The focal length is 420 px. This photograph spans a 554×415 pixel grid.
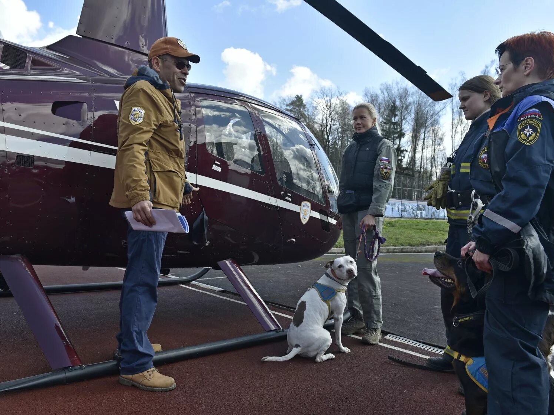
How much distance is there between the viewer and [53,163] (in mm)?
2931

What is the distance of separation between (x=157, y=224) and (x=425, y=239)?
13.8 meters

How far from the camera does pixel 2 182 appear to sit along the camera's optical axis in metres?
2.78

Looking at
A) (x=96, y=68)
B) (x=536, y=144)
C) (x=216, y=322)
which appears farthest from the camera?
(x=216, y=322)

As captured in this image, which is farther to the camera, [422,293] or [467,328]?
[422,293]

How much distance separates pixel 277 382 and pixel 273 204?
171 centimetres

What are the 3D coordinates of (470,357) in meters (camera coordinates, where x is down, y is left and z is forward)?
(0.79, -1.02, 2.23)

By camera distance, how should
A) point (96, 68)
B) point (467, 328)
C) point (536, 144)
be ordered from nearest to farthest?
1. point (536, 144)
2. point (467, 328)
3. point (96, 68)

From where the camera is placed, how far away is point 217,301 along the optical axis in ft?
18.1

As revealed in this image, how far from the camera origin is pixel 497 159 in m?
2.03

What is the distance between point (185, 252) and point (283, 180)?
48.8 inches

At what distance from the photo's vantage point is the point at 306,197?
446cm

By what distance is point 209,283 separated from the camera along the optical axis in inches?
267

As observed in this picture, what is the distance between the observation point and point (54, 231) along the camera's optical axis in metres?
3.01

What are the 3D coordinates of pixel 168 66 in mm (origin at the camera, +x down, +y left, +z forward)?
(-1017, 784, 2985)

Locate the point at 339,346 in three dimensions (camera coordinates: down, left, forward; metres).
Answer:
(1.21, -0.54, 3.64)

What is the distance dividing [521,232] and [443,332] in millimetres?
2993

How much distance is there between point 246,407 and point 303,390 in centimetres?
46

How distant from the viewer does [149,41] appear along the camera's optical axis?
415cm

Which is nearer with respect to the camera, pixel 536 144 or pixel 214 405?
pixel 536 144

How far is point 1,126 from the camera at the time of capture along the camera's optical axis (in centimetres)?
276

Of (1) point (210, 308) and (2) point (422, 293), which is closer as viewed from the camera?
(1) point (210, 308)

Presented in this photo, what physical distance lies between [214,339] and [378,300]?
1596 millimetres
